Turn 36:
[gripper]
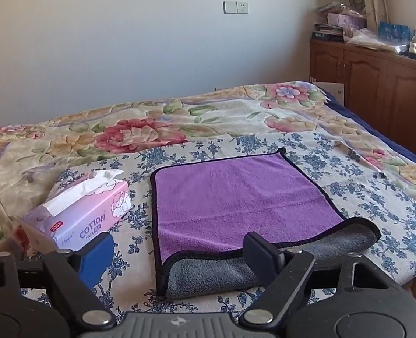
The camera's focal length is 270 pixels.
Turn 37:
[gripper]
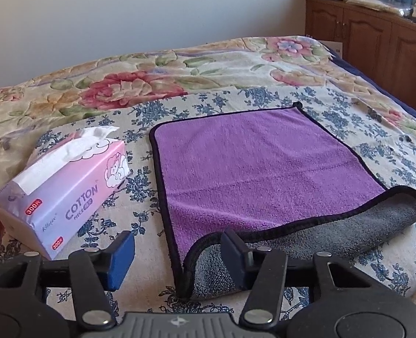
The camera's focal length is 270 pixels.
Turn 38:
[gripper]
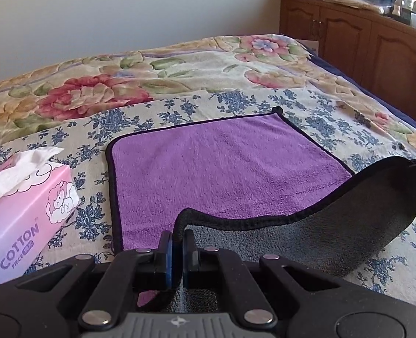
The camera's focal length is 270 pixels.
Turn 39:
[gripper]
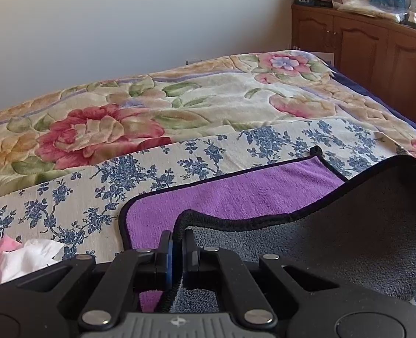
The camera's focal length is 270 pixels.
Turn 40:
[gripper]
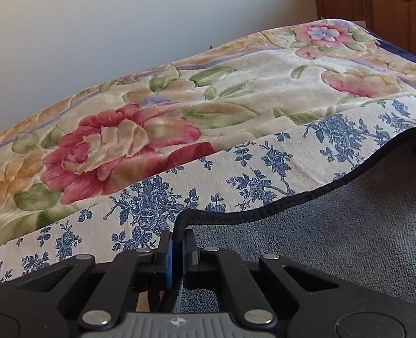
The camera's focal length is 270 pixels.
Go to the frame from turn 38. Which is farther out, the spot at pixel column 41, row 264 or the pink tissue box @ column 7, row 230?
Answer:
spot at pixel column 41, row 264
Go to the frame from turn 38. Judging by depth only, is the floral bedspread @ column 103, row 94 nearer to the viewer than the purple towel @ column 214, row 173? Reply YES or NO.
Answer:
NO
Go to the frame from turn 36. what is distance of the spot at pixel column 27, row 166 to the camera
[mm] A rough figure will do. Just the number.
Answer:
611
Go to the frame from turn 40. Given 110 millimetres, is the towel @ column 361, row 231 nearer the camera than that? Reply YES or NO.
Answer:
NO
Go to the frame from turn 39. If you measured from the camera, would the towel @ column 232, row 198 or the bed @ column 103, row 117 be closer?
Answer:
towel
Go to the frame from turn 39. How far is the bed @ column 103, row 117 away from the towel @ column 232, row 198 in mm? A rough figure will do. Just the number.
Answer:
388
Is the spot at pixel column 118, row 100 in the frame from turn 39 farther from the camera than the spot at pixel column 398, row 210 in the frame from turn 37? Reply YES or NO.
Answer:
YES
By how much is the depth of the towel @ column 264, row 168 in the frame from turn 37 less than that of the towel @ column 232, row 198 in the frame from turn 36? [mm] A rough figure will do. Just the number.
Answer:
96
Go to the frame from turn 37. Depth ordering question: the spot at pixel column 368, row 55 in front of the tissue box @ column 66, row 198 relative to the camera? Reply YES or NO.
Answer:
NO
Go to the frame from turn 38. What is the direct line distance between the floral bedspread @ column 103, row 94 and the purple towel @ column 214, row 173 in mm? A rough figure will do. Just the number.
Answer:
388
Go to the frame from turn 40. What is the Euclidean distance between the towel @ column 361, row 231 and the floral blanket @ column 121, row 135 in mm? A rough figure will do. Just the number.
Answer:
367
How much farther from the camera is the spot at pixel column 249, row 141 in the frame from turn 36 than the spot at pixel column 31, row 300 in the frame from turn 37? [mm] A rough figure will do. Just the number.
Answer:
596
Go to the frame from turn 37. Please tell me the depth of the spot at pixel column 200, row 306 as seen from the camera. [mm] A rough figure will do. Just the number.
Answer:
202
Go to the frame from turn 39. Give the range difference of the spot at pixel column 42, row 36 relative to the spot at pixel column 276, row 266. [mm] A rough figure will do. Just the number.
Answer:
1017
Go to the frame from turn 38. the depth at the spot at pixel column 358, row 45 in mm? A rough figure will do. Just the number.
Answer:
1163
